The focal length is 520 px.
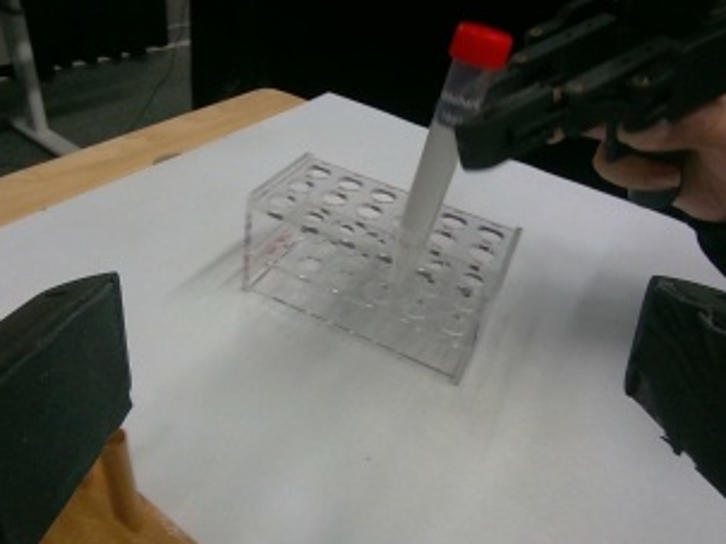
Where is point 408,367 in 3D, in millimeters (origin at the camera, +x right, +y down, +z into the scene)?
(27, 59, 321)

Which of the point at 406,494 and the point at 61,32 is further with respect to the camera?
the point at 61,32

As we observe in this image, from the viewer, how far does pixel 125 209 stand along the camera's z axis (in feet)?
1.31

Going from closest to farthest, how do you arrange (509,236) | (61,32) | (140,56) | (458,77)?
(458,77)
(509,236)
(61,32)
(140,56)

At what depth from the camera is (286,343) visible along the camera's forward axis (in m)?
0.32

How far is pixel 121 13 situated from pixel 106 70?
25.7 centimetres

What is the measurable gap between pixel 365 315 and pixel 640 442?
0.576 feet

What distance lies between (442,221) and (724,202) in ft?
0.48

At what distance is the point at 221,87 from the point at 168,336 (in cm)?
140.1

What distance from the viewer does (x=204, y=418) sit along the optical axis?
0.876 feet

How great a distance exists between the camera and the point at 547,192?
54.3 cm

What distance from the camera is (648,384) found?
0.08m

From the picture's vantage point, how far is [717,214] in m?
0.28

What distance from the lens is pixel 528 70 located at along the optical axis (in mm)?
240

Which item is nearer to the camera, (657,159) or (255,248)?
(657,159)

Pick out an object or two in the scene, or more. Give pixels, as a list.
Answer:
- clear rack (379, 262)

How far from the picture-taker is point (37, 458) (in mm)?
62

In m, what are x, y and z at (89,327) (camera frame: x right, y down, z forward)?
(-0.040, 0.008, 0.073)
